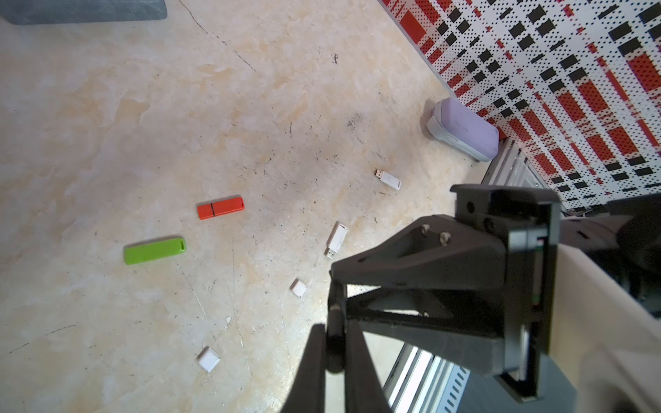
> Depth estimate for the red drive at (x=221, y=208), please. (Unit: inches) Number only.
12.1
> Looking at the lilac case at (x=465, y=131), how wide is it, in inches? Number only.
3.1
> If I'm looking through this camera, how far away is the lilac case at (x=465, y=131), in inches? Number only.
18.9
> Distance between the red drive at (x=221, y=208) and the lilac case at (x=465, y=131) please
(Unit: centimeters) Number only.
47.8
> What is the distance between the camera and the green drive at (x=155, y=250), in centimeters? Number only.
27.2
